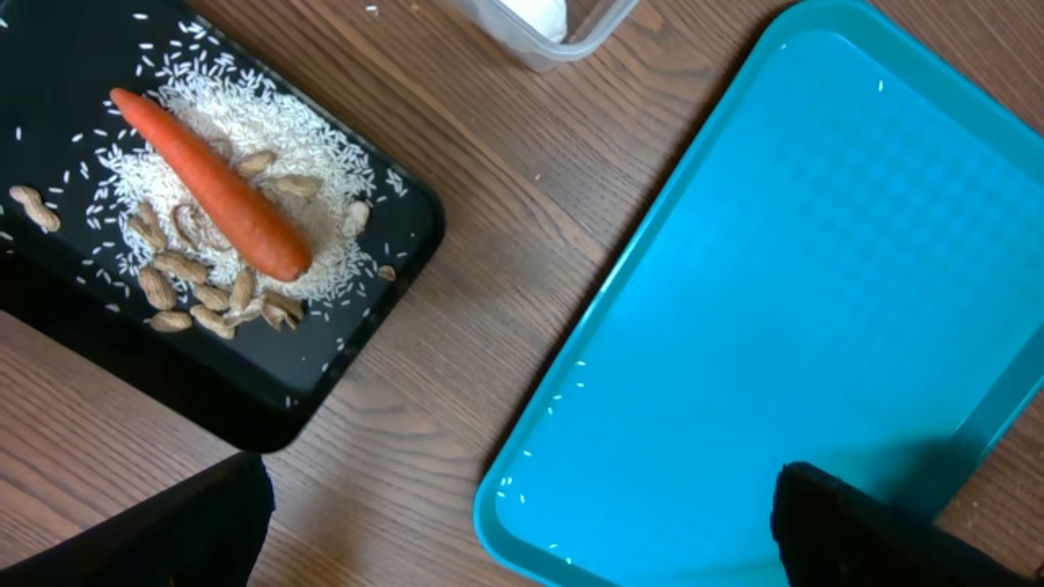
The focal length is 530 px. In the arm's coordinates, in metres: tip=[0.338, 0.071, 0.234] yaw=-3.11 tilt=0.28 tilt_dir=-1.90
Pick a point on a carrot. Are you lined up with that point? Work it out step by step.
Carrot: pixel (263, 235)
Spot straight below the gripper: (484, 273)
Offset right in the picture ≈ -0.117 m
Offset up in the picture ≈ 0.027 m
Picture right, in the arm's axes = (cos(yaw), sin(yaw)) = (cos(-3.11), sin(-3.11)) = (-1.000, -0.032)
Picture up, in the arm's axes = (-sin(yaw), cos(yaw)) = (0.032, -1.000)
Move = offset right × picture right + offset up × picture up = -0.117 × (-1.000, -0.032) + 0.027 × (0.032, -1.000) = (0.118, -0.023) m
Goal = tip + move = (0.338, 0.071) + (0.118, -0.023) = (0.456, 0.048) m
Length of the move = √(0.118² + (-0.023)²) = 0.120 m
Lined up (within 0.02 m)? 0.120 ≥ 0.02, so no
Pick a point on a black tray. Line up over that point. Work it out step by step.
Black tray: pixel (248, 385)
Spot straight below the gripper: (484, 273)
Offset right in the picture ≈ -0.147 m
Offset up in the picture ≈ -0.070 m
Picture right, in the arm's axes = (cos(yaw), sin(yaw)) = (cos(-3.11), sin(-3.11)) = (-1.000, -0.032)
Picture up, in the arm's axes = (-sin(yaw), cos(yaw)) = (0.032, -1.000)
Move = offset right × picture right + offset up × picture up = -0.147 × (-1.000, -0.032) + (-0.070) × (0.032, -1.000) = (0.145, 0.075) m
Goal = tip + move = (0.338, 0.071) + (0.145, 0.075) = (0.483, 0.146) m
Length of the move = √(0.145² + 0.075²) = 0.163 m
Already lined up (within 0.02 m)? 0.163 ≥ 0.02, so no
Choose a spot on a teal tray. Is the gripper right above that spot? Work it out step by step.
Teal tray: pixel (809, 331)
Spot straight below the gripper: (484, 273)
Offset right in the picture ≈ 0.217 m
Offset up in the picture ≈ -0.040 m
Picture right, in the arm's axes = (cos(yaw), sin(yaw)) = (cos(-3.11), sin(-3.11)) = (-1.000, -0.032)
Picture up, in the arm's axes = (-sin(yaw), cos(yaw)) = (0.032, -1.000)
Move = offset right × picture right + offset up × picture up = 0.217 × (-1.000, -0.032) + (-0.040) × (0.032, -1.000) = (-0.218, 0.033) m
Goal = tip + move = (0.338, 0.071) + (-0.218, 0.033) = (0.120, 0.104) m
Length of the move = √((-0.218)² + 0.033²) = 0.220 m
Lined up (within 0.02 m)? 0.220 ≥ 0.02, so no
